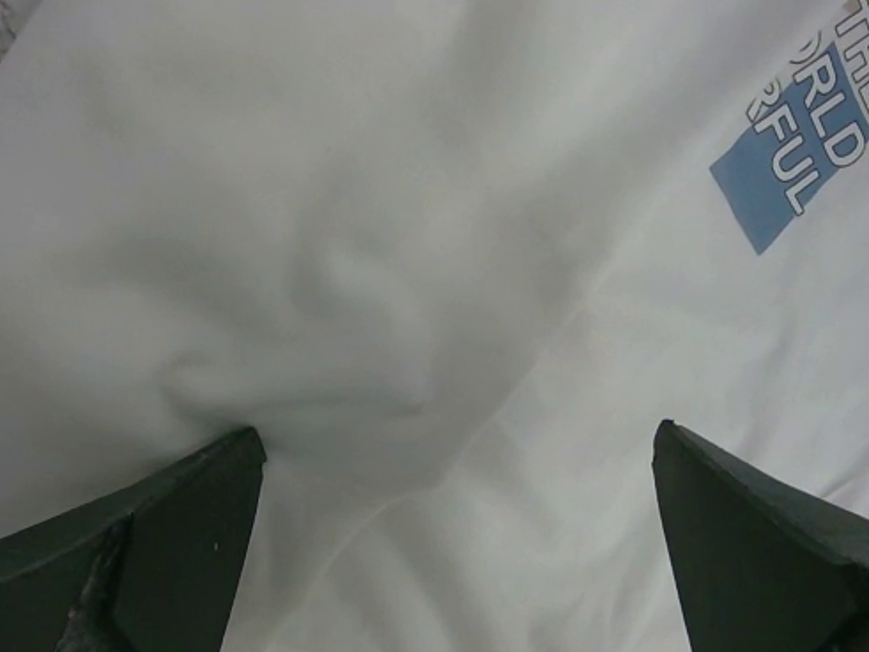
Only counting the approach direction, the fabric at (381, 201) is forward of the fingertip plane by thirty-nine millimetres.
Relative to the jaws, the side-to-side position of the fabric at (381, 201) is fifteen millimetres to the left.
